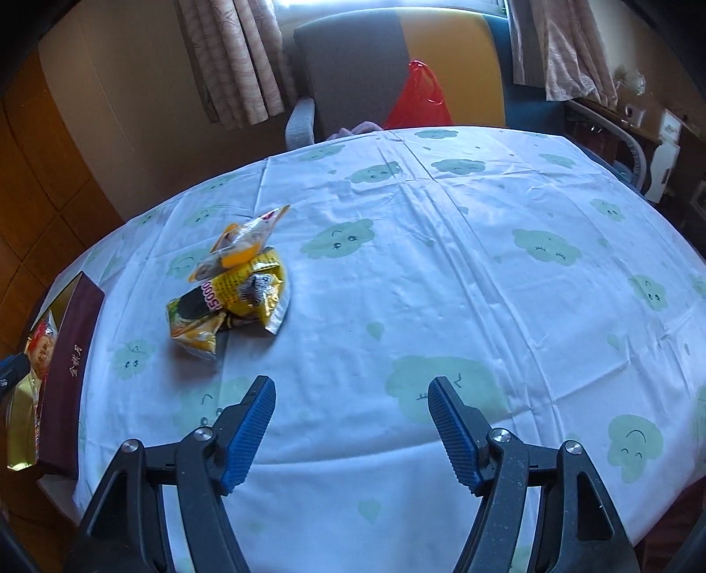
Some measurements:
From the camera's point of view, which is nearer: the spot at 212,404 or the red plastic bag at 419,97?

spot at 212,404

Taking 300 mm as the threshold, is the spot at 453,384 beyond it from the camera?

Nope

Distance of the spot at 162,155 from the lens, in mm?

1042

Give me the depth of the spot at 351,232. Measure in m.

0.236

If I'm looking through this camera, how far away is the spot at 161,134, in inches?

37.1

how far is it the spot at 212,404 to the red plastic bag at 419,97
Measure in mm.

699

